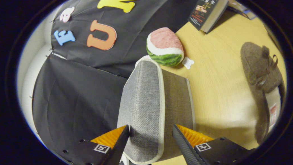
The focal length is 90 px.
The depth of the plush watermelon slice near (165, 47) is 30.2 cm.
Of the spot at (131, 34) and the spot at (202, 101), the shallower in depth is the spot at (202, 101).
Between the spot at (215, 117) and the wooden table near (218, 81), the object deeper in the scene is the wooden table near (218, 81).
